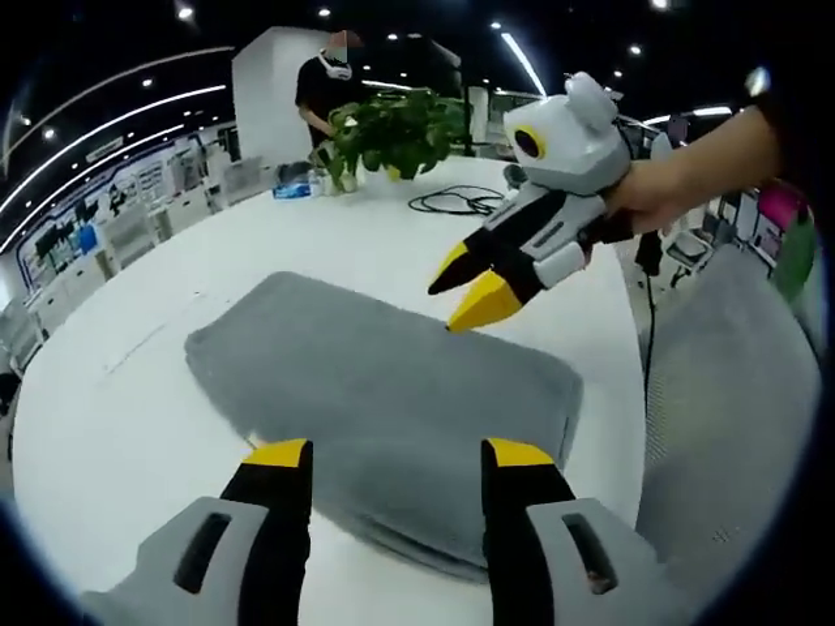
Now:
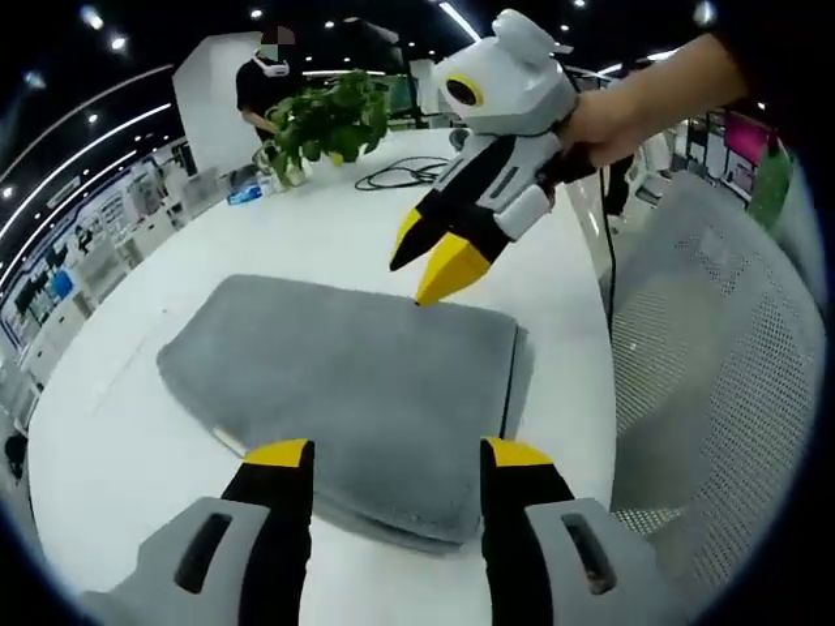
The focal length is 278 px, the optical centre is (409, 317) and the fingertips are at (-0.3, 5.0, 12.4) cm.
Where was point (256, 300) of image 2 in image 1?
[298, 300]
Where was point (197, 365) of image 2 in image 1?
[227, 357]
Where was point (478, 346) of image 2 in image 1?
[508, 379]
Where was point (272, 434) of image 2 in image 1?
[287, 436]
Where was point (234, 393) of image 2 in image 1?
[259, 391]
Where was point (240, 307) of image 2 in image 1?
[281, 304]
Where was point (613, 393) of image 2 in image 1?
[644, 440]
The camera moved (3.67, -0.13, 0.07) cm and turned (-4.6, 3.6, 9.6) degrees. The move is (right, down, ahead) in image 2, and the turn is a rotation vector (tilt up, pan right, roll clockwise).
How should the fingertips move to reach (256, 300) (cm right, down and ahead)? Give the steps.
Same point in image 1: (298, 300)
Lens distortion: too large to triangulate
Depth ≈ 29.5 cm
Right of the camera ≈ -18.2 cm
Down from the camera ≈ -2.0 cm
From the fingertips = (right, down, depth) - fingertips = (-18.2, -2.0, 29.5) - (-0.3, 5.0, 12.4) = (-17.9, -7.0, 17.1) cm
Would closing now pinch that exact spot? no
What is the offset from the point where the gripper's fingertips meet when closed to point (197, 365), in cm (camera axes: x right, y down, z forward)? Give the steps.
Same point in image 1: (227, 357)
Lens distortion: too large to triangulate
Depth ≈ 23.3 cm
Right of the camera ≈ -22.9 cm
Down from the camera ≈ 5.2 cm
From the fingertips = (right, down, depth) - fingertips = (-22.9, 5.2, 23.3) - (-0.3, 5.0, 12.4) = (-22.6, 0.2, 10.9) cm
Would closing now pinch that exact spot? no
